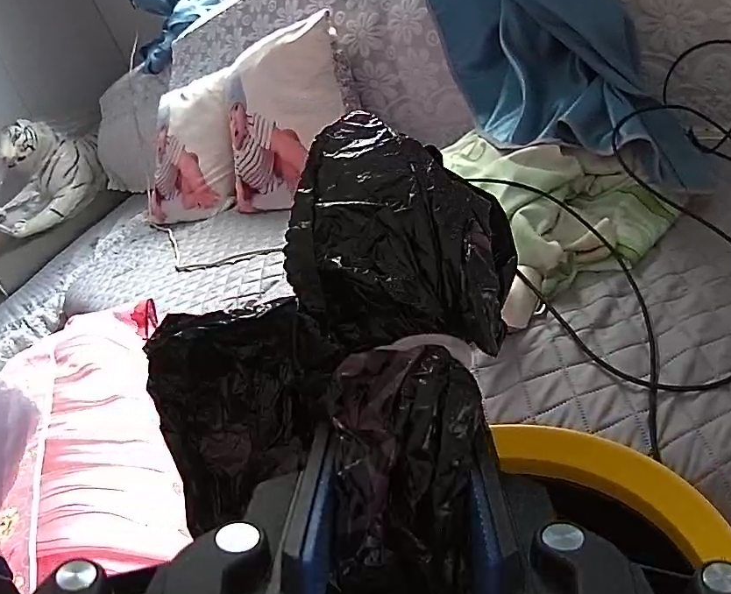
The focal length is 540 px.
(1) How far back from the lens is the point at column 110, row 112?
Solution: That's 205.0 centimeters.
(2) Distance from the point at column 72, row 138 to the point at column 628, row 225?
Solution: That's roughly 240.5 centimeters.
(3) What's the z-distance of the point at column 83, row 29 from the camera?
Solution: I'd say 219.6 centimeters.
(4) Which of these two is further from the camera: the point at column 251, row 533, the point at column 72, row 138?
Solution: It's the point at column 72, row 138.
(5) Estimate the distance from the camera to the point at column 118, row 380.
Solution: Approximately 55.2 centimeters.
